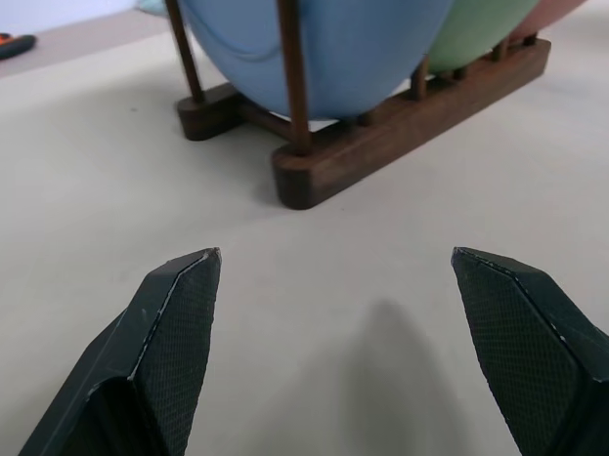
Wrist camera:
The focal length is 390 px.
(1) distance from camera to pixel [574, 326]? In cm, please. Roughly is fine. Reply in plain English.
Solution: Pixel [574, 326] appears at a camera distance of 6 cm.
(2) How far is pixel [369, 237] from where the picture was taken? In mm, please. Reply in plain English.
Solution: The range from the camera to pixel [369, 237] is 154 mm.
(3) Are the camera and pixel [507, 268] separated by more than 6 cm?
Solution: Yes
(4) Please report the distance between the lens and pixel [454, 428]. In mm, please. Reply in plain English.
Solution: The range from the camera to pixel [454, 428] is 93 mm.
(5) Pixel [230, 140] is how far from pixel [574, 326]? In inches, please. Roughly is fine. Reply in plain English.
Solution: The Euclidean distance from pixel [574, 326] to pixel [230, 140] measures 8 in.
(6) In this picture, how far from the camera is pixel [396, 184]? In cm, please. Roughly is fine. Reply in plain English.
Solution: Pixel [396, 184] lies at roughly 18 cm from the camera.
